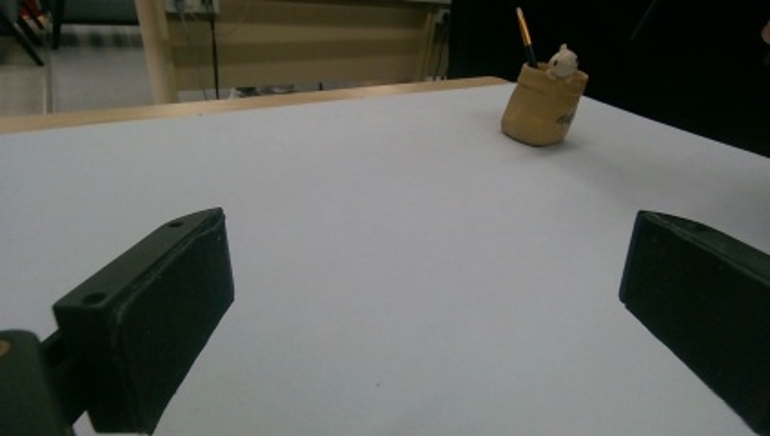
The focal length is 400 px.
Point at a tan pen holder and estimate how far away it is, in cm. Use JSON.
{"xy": [538, 115], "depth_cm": 43.0}
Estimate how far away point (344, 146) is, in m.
0.39
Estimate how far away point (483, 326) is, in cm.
21.5
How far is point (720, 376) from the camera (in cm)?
7.2
